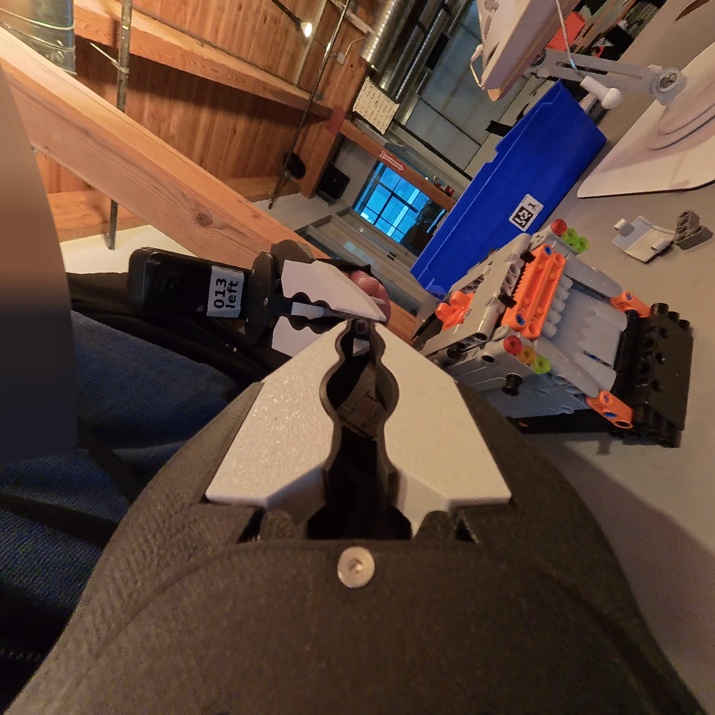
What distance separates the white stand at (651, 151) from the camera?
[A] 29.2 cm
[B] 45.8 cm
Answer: A
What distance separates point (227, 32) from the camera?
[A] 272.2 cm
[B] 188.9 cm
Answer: A
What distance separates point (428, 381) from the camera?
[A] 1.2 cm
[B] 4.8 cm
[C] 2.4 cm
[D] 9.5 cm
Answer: D
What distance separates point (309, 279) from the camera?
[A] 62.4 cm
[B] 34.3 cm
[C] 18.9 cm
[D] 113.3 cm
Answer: C
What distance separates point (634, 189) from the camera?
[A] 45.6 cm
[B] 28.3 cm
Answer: B
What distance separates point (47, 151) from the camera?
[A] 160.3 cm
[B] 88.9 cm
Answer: B
